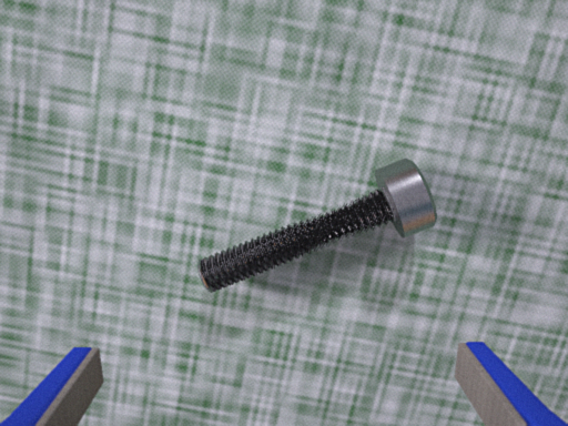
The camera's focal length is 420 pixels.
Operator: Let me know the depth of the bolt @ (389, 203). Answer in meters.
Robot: 0.207 m
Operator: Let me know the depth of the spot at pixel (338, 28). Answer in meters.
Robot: 0.216 m
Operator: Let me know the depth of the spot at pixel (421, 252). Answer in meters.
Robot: 0.242 m
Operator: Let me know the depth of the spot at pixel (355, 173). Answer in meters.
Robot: 0.232 m
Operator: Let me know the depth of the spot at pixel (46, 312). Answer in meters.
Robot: 0.254 m
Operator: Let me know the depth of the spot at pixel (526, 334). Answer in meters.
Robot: 0.252 m
